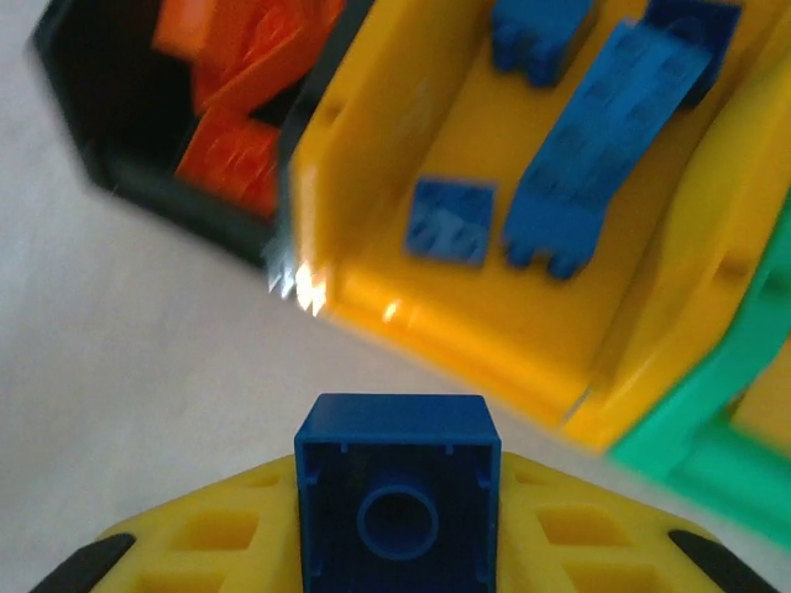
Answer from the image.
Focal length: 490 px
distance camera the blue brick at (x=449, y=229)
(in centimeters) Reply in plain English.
The depth is 18.6cm.

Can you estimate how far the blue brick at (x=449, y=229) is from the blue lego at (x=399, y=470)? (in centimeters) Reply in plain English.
They're about 12.3cm apart.

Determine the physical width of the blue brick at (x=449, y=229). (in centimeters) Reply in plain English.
Somewhere near 3.1cm.

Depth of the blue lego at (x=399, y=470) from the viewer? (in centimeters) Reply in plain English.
Its depth is about 7.7cm.

